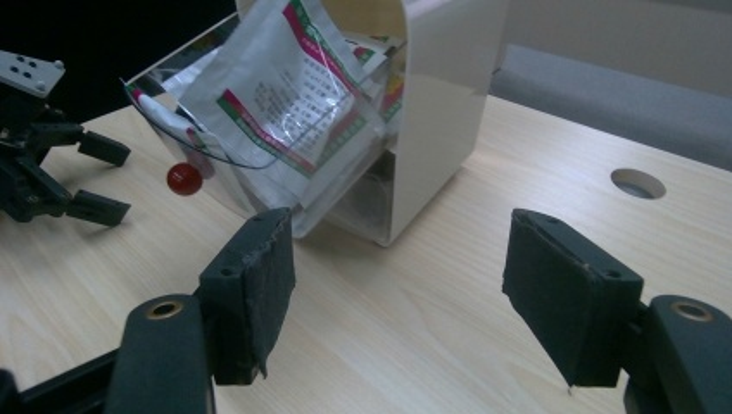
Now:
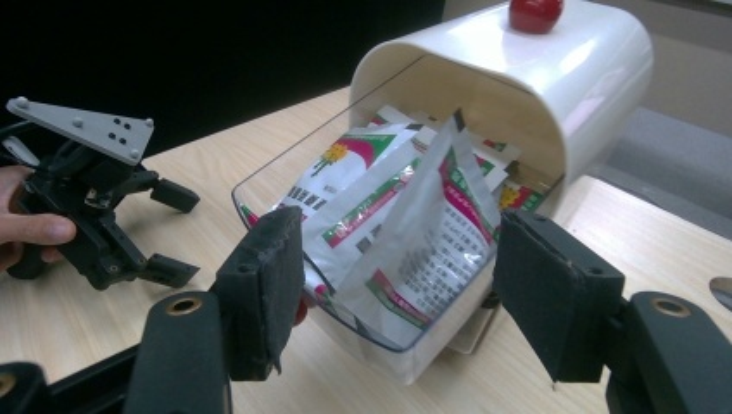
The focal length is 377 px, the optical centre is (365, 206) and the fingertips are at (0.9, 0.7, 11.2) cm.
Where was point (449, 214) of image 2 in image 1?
[308, 64]
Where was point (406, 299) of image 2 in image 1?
[273, 136]
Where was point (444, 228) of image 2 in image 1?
[305, 77]
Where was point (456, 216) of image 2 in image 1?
[315, 66]
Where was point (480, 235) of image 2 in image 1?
[341, 83]
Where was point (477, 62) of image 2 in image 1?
out of view
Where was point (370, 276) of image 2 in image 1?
[219, 94]
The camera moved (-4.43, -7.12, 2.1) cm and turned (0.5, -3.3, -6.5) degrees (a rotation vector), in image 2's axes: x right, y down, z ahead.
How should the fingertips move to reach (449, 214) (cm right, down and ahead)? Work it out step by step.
In image 1: (308, 64)
Lens distortion: small
Without the rotation = (308, 64) rotated by (-0.5, 3.3, 6.5) degrees = (346, 64)
Parallax in y = 64 - 214 = -150 px
Pixels from centre = 64 - 206 = -142 px
Depth = (focal length * move down - pixels from centre * move ahead) / parallax = (377 * (-7.12) - (-142) * 2.1) / (-150) = (-2684.24 - (-298.2)) / (-150) = -2386.04 / (-150) = 15.9 cm
Right of the camera = (x - centre x) * depth / focal length = (449 - 365) * 15.9 / 377 = 3.5 cm
Down from the camera = (y - centre y) * depth / focal length = (214 - 206) * 15.9 / 377 = 0.3 cm
From the fingertips = (right, down, depth) - fingertips = (3.5, 0.3, 15.9) - (0.9, 0.7, 11.2) = (2.6, -0.4, 4.7) cm
If I closed now, would that point be between the fingertips? no
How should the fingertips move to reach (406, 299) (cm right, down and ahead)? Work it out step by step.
In image 1: (273, 136)
Lens distortion: small
Without the rotation = (273, 136) rotated by (-0.5, 3.3, 6.5) degrees = (304, 132)
Parallax in y = 132 - 299 = -167 px
Pixels from centre = 132 - 206 = -74 px
Depth = (focal length * move down - pixels from centre * move ahead) / parallax = (377 * (-7.12) - (-74) * 2.1) / (-167) = (-2684.24 - (-155.4)) / (-167) = -2528.84 / (-167) = 15.1 cm
Right of the camera = (x - centre x) * depth / focal length = (406 - 365) * 15.1 / 377 = 1.6 cm
Down from the camera = (y - centre y) * depth / focal length = (299 - 206) * 15.1 / 377 = 3.7 cm
From the fingertips = (right, down, depth) - fingertips = (1.6, 3.7, 15.1) - (0.9, 0.7, 11.2) = (0.7, 3.0, 3.9) cm
If I closed now, would that point be between the fingertips? no
